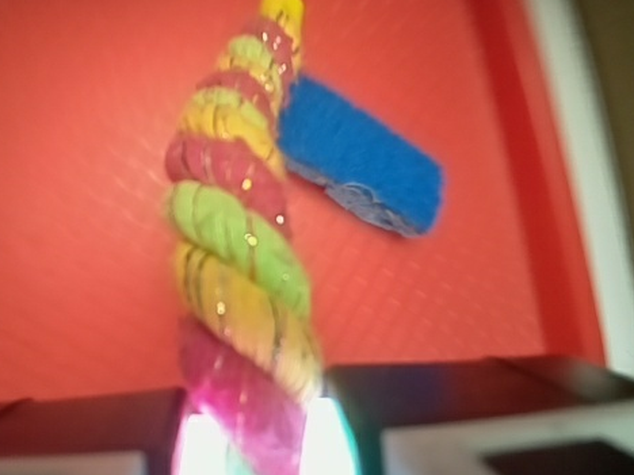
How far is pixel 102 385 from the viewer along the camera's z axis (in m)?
0.149

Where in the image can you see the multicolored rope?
(237, 252)

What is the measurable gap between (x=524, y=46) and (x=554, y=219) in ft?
0.228

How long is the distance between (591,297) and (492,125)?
8.0 centimetres

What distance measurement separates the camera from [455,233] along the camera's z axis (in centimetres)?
18.4

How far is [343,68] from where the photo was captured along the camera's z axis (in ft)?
0.560

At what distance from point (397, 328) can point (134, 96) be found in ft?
0.428

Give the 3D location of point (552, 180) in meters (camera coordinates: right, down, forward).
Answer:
(0.093, -0.023, 0.185)

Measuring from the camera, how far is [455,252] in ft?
0.605

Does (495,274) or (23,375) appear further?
(495,274)

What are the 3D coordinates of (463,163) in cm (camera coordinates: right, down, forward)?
(5.9, -3.0, 18.5)

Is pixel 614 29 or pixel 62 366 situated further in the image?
pixel 614 29

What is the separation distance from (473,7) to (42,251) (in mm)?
191

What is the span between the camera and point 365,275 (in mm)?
174

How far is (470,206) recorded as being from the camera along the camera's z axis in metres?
0.186

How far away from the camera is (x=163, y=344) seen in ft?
0.506

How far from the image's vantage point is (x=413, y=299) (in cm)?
18.0
